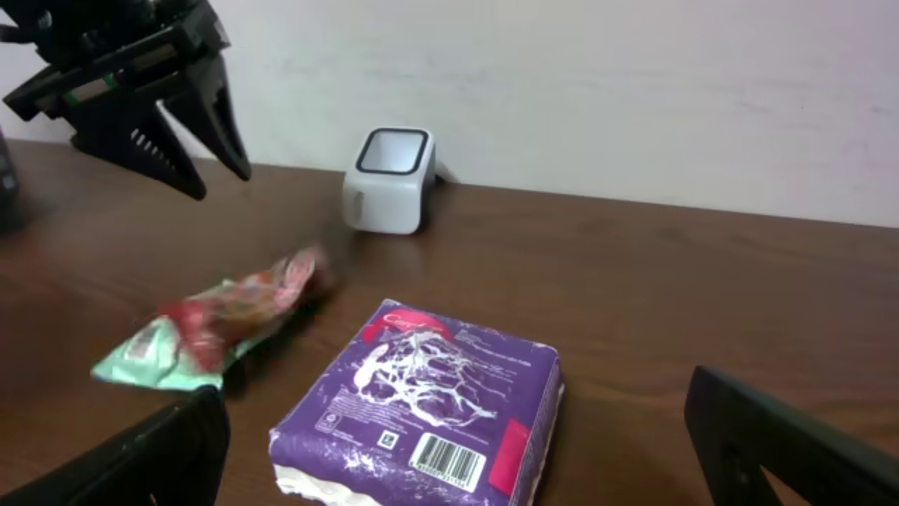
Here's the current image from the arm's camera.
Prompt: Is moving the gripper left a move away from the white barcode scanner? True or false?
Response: False

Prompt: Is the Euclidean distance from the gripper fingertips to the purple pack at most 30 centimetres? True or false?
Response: True

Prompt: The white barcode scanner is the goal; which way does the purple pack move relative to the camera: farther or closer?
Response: Farther

